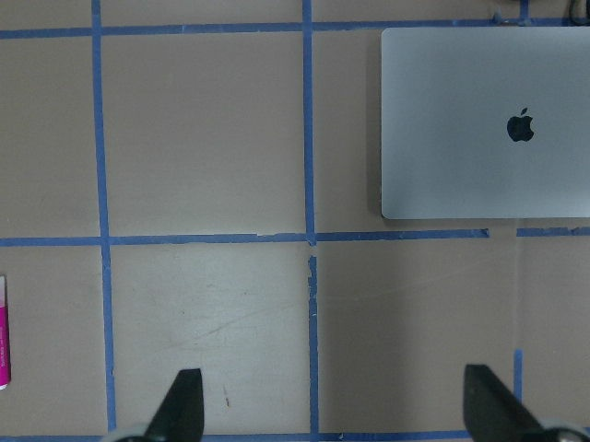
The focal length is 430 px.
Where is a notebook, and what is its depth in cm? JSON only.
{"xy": [489, 121], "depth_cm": 47.9}
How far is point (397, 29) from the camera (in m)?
0.47
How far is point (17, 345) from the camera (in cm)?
50.7
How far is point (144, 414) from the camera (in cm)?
51.0
